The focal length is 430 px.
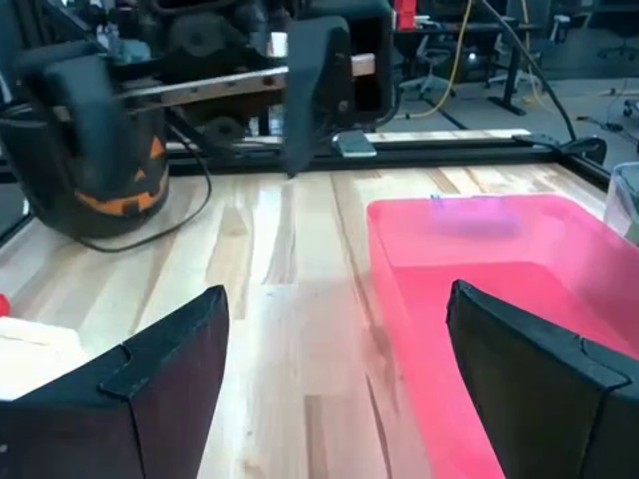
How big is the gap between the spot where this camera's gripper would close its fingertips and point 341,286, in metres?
0.282

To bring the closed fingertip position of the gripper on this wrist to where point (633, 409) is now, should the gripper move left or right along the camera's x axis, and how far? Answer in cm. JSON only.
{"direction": "right", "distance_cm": 3.4}

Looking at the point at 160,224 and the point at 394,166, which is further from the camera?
the point at 394,166

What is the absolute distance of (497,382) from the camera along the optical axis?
0.293 ft

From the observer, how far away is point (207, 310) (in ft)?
0.294

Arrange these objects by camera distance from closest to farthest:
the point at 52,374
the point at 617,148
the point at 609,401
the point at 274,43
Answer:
the point at 609,401 < the point at 274,43 < the point at 52,374 < the point at 617,148

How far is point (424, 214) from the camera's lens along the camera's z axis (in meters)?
0.392

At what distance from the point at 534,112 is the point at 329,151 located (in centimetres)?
398.8

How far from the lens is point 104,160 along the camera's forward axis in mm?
177

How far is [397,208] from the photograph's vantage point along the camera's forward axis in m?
0.386

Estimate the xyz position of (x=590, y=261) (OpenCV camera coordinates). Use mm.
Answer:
(223, 18, 362)

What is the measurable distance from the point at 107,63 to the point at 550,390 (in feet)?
0.724

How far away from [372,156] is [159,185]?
0.308m

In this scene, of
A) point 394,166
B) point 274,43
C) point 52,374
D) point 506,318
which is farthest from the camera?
point 394,166

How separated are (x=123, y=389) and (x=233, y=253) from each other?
0.386 metres

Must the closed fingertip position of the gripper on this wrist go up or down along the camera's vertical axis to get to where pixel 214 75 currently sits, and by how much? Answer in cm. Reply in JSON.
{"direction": "up", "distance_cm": 10.1}

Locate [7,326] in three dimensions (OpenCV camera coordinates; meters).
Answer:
(-0.230, 0.064, 0.310)

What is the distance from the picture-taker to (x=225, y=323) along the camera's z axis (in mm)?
99

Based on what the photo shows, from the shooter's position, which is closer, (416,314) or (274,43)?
(274,43)

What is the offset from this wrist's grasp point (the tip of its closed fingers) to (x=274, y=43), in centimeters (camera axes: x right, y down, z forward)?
(-3.0, -11.7, 10.8)

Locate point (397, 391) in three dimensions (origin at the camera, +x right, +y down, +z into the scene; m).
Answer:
(0.051, 0.101, 0.289)

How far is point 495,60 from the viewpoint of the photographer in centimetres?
439.7

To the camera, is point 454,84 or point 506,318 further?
point 454,84

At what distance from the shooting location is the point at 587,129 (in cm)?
354.9

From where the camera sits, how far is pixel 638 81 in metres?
4.764

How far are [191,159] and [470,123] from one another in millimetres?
3472

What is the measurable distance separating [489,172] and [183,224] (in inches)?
16.94
